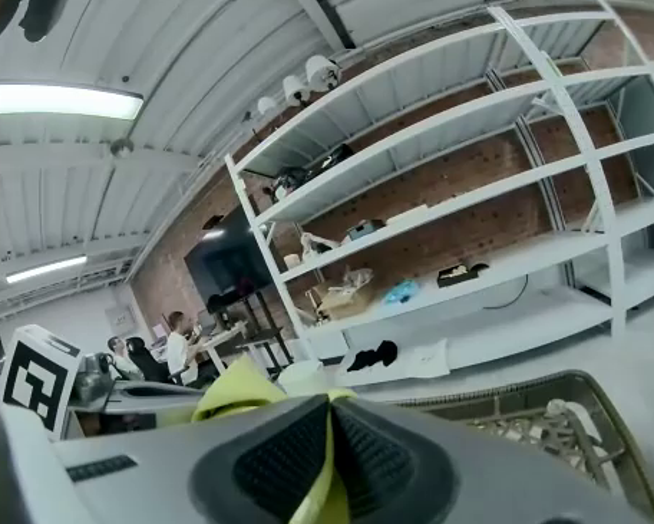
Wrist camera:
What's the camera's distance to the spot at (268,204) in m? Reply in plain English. Depth: 2.12 m.
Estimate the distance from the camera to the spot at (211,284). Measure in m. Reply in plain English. That's 2.03 m.
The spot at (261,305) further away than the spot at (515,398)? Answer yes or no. Yes.
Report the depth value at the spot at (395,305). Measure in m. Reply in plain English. 1.16 m or so.
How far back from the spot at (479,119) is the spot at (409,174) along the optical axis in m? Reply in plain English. Roughly 0.58 m.
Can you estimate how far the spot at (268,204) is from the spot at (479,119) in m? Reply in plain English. roughly 1.85 m
